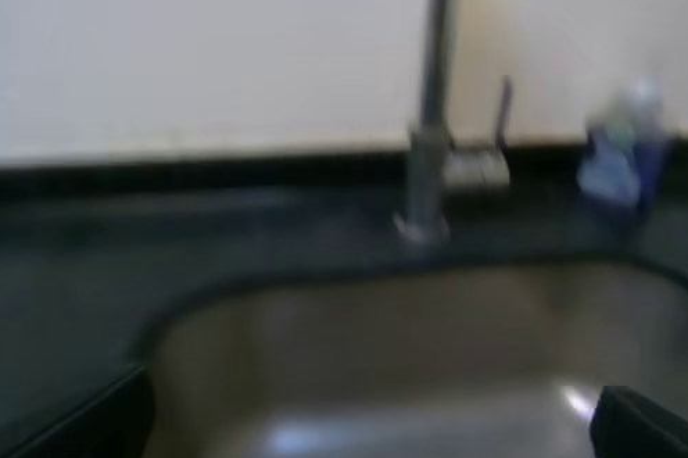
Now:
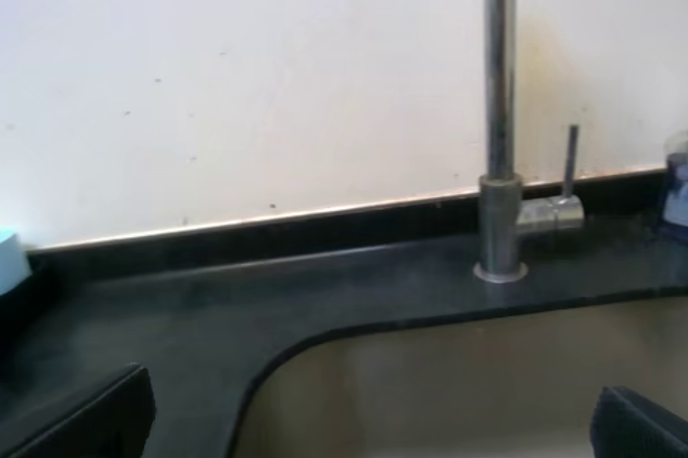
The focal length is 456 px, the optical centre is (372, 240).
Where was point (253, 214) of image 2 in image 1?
[154, 147]
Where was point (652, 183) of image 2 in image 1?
[569, 157]
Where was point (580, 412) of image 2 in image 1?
[486, 370]
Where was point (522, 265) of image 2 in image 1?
[443, 223]
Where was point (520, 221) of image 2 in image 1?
[447, 174]
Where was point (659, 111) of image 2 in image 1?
[584, 82]
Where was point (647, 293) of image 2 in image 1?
[558, 256]
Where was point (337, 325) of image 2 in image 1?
[245, 274]
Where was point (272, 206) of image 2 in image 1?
[177, 139]
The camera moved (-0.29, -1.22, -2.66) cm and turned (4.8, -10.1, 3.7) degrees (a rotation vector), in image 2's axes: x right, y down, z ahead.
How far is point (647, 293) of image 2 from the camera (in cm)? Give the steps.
Same point in image 1: (558, 256)
Lens distortion: small
With the camera's turn undone = (558, 256) rotated by (-4.8, 10.1, -3.7) degrees = (664, 282)
Shift in x = 664 - 647 = 17 px
Pixels from centre = 664 - 372 = 292 px
Depth = (focal length * move right - pixels from centre * move ahead) / shift = (456 * (-0.29) - 292 * (-2.66)) / 17 = (-132.24 - (-776.72)) / 17 = 644.48 / 17 = 37.9 cm
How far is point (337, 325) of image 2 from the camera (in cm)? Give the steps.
Same point in image 1: (245, 274)
Lens distortion: small
With the camera's turn undone = (245, 274) rotated by (-4.8, 10.1, -3.7) degrees = (331, 317)
Shift in y = 317 - 325 = -8 px, too small to triangulate
Depth by eye: about 38.7 cm
